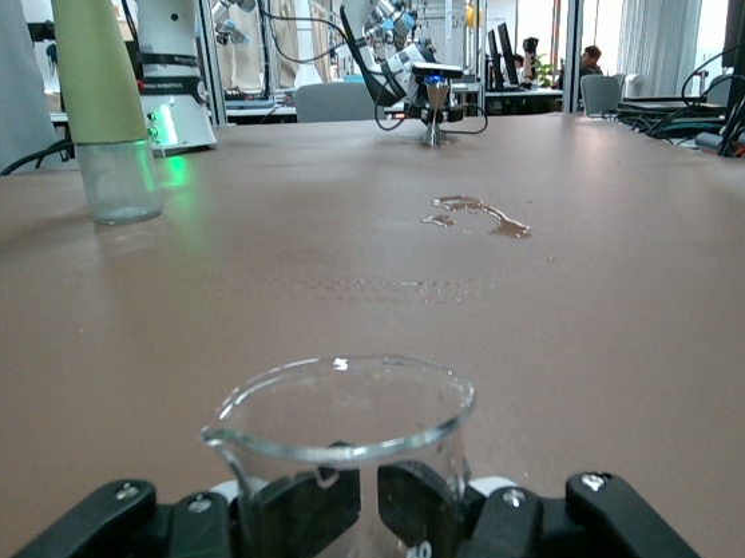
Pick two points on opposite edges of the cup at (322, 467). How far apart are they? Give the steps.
Physical size ~ 5.1 cm
Opposite edges: (229, 467), (467, 467)
Size in the image = 467 - 229 = 238 px
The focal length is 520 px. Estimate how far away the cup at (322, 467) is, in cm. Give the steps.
Distance = focal length * physical size / size in the image = 520 * 5.1 / 238 = 11.1 cm
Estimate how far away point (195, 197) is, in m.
0.661
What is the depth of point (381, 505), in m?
0.103
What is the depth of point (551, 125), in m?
1.369
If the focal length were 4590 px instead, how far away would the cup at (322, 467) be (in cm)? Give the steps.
Distance = focal length * physical size / size in the image = 4590 * 5.1 / 238 = 98.4 cm
